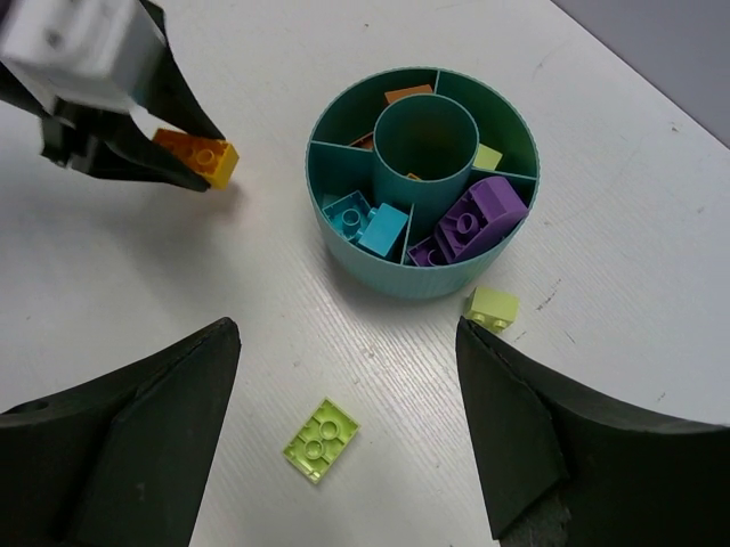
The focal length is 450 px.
How far should the end effector advance along its axis to be level with the teal bowl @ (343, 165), in mm?
173
Give me the side offset to the teal bowl, measured from the fingertips. In mm, please. Positive means left.
10
